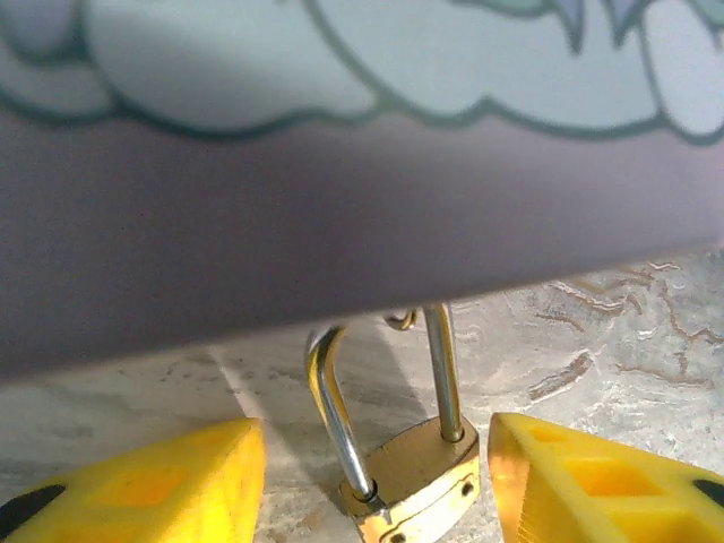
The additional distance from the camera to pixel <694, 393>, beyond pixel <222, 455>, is 8.3 cm.
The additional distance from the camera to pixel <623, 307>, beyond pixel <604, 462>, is 7.2 cm.
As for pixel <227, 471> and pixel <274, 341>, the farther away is pixel <274, 341>.
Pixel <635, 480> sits 6.6 cm from the camera.
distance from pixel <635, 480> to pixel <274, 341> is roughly 7.0 cm
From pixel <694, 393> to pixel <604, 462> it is 11.8 cm.
